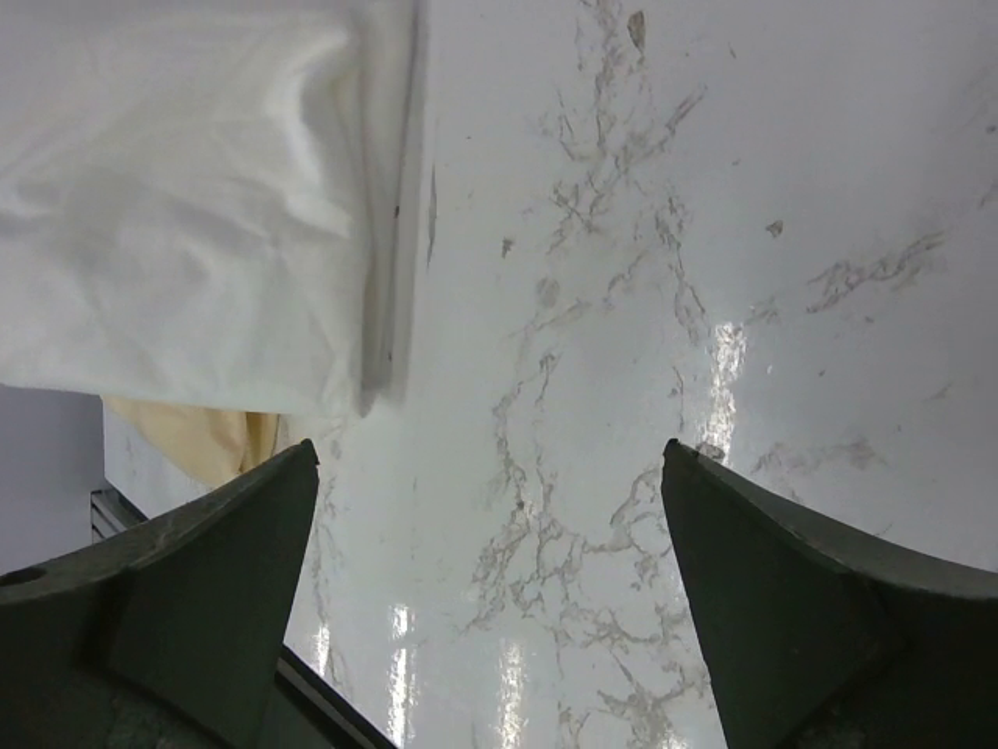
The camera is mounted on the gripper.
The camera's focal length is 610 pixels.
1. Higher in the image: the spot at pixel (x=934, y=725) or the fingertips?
The fingertips.
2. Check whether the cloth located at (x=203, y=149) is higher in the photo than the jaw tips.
Yes.
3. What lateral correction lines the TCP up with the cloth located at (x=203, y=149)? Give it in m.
Left by 0.141 metres.
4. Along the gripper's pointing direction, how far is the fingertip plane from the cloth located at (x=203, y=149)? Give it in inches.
7.8 inches.
